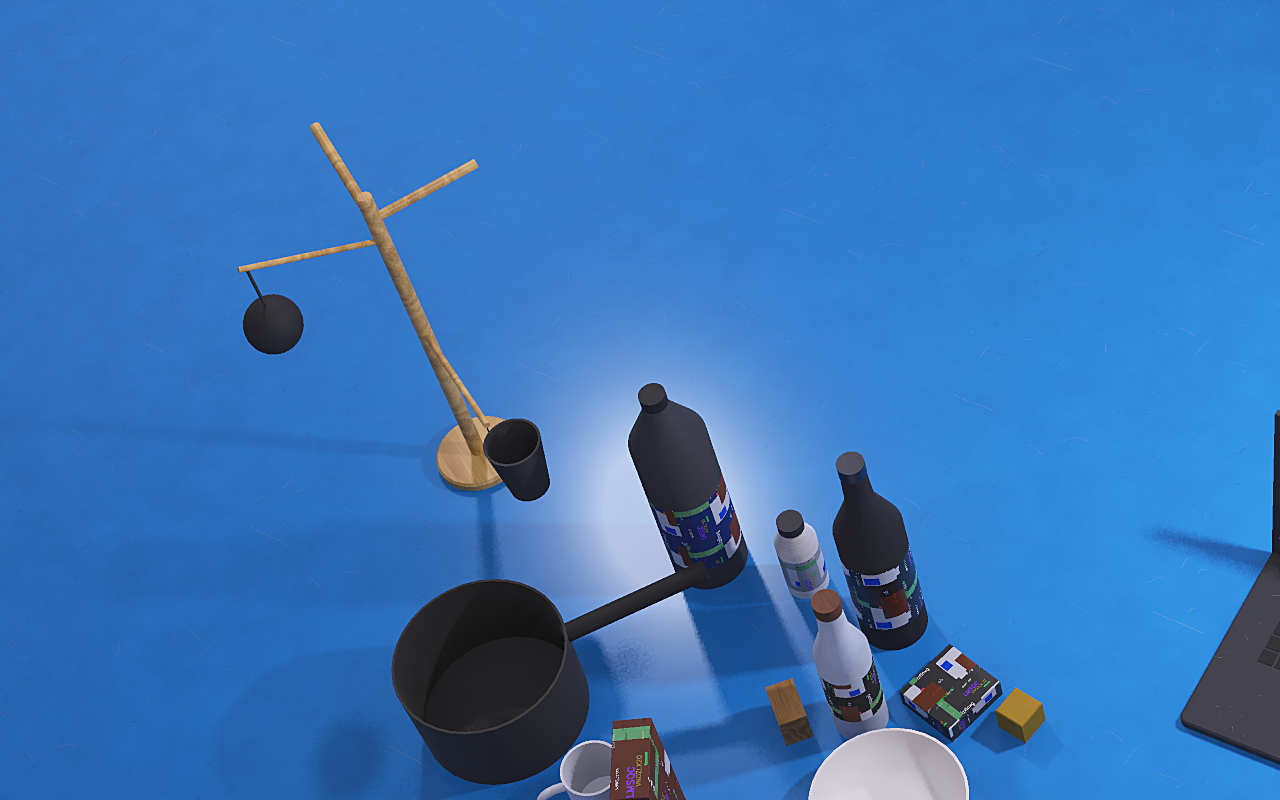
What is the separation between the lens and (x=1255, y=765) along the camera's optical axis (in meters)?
2.830

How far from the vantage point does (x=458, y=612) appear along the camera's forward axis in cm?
308.5

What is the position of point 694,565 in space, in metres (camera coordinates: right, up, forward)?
(0.059, -0.180, 2.967)

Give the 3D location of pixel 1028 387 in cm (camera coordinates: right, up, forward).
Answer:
(45.4, 1.5, 319.3)

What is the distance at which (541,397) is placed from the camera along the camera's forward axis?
3351 mm

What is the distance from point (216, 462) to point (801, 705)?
0.876 metres

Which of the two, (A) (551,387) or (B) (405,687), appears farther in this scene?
(A) (551,387)

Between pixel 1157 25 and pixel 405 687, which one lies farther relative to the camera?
pixel 1157 25

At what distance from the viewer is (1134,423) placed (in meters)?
3.128

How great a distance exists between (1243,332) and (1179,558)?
322 millimetres

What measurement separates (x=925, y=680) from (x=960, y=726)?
65 millimetres

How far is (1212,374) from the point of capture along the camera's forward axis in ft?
10.320

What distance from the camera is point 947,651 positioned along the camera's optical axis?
2.966 m

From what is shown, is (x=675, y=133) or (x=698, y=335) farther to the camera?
(x=675, y=133)

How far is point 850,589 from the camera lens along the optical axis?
9.695 ft

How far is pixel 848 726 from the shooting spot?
9.623 ft

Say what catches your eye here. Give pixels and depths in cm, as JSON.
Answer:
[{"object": "bottle", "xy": [846, 669], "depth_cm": 284.4}]

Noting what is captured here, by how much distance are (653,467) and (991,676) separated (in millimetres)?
427
